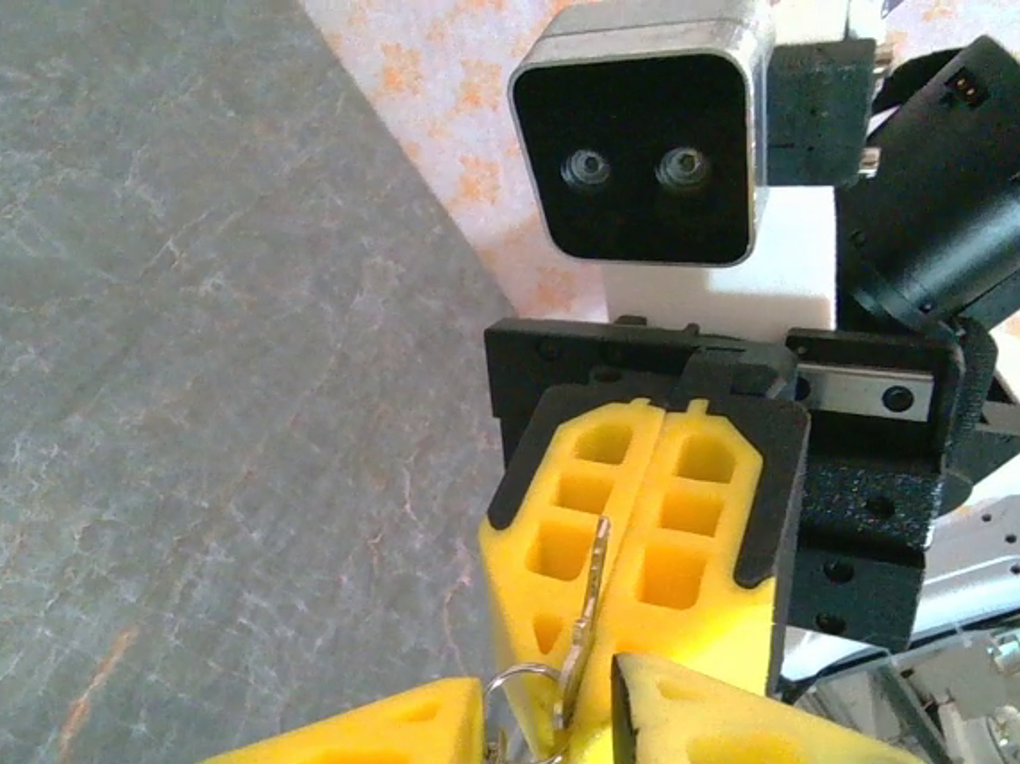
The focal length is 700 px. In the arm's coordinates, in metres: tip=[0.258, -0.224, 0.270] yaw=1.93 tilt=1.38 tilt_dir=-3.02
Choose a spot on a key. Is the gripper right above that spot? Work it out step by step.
Key: at (590, 589)
Going straight down, the gripper lands: below the picture
Offset right in the picture ≈ 0.007 m
Offset up in the picture ≈ 0.018 m
Picture right, in the arm's axes = (cos(yaw), sin(yaw)) = (cos(1.93), sin(1.93)) = (-0.352, 0.936)
Picture up, in the arm's axes = (-sin(yaw), cos(yaw)) = (-0.936, -0.352)
Move = offset right × picture right + offset up × picture up = 0.007 × (-0.352, 0.936) + 0.018 × (-0.936, -0.352) = (-0.019, 0.000) m
Target = tip + move = (0.258, -0.224) + (-0.019, 0.000) = (0.239, -0.224) m
Distance to move = √((-0.019)² + 0.000²) = 0.019 m
Lined up (within 0.02 m)? 0.019 < 0.02, so yes
